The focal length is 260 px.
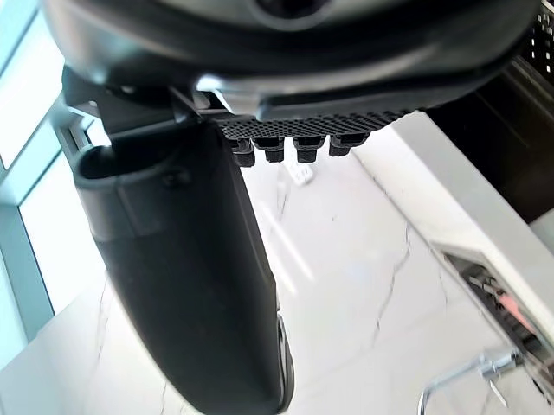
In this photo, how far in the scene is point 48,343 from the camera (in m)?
1.008

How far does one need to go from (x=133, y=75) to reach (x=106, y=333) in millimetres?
1113

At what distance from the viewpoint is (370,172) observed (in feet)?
2.752

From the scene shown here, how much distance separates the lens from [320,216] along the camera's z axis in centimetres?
90.7

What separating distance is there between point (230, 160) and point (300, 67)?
28 mm

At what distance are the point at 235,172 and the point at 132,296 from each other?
3.6cm

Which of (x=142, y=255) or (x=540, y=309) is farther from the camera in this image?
(x=540, y=309)

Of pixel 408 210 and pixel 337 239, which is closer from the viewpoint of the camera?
pixel 408 210

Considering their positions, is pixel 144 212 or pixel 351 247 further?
pixel 351 247

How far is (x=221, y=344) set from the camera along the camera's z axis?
0.212 feet

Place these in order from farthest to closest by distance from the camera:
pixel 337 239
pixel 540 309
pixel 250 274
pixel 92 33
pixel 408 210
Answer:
pixel 337 239
pixel 408 210
pixel 540 309
pixel 250 274
pixel 92 33

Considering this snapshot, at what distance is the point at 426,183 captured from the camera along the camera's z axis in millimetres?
361

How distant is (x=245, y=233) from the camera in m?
0.065

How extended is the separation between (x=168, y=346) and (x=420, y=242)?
2.783 ft

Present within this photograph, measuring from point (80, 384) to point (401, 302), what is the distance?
3.726 ft

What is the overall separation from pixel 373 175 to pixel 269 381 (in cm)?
83.3

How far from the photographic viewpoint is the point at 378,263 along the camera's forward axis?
82.3cm

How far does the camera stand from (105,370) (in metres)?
0.881

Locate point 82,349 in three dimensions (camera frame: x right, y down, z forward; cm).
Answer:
(-70.9, 49.6, 93.2)

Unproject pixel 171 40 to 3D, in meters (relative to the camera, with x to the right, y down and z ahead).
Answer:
(-0.017, -0.027, 0.041)

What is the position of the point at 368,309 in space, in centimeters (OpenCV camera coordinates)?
(27.1, 30.9, 81.8)

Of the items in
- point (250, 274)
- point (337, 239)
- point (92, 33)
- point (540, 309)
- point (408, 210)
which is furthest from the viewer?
point (337, 239)

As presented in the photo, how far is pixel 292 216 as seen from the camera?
94.8 centimetres
